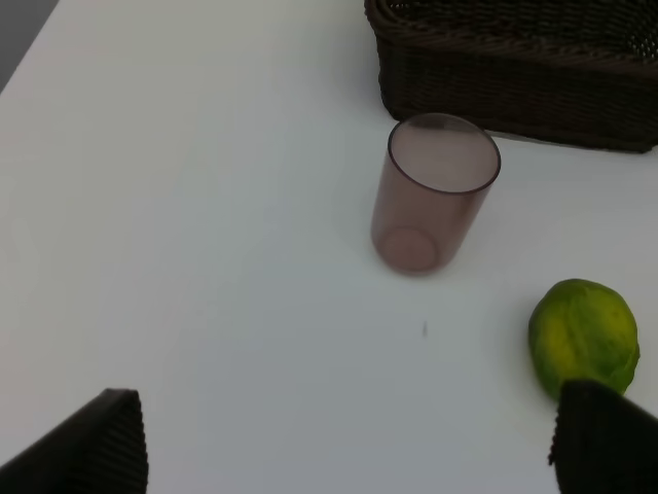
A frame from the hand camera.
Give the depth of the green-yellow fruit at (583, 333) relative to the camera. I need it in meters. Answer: 0.36 m
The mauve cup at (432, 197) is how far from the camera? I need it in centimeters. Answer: 36 cm
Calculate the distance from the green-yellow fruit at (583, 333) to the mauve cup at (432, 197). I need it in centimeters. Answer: 12 cm
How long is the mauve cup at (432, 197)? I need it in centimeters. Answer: 11 cm
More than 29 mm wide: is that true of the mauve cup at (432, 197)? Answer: Yes
